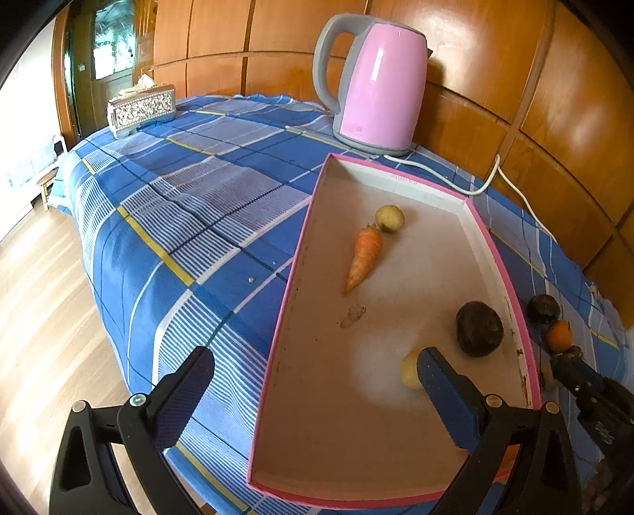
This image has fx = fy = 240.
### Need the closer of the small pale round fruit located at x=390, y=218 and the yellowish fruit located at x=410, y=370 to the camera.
the yellowish fruit

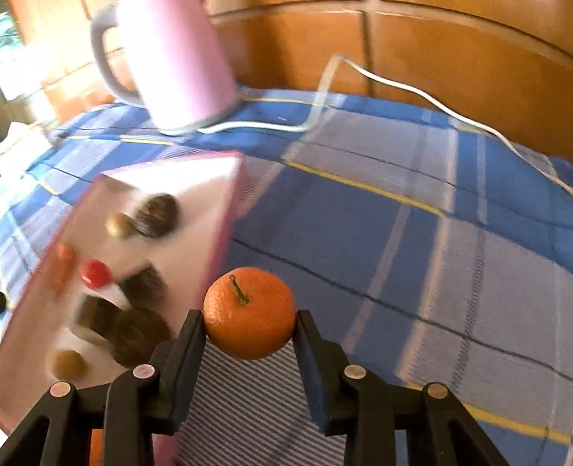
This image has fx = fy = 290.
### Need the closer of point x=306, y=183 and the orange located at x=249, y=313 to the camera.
the orange located at x=249, y=313

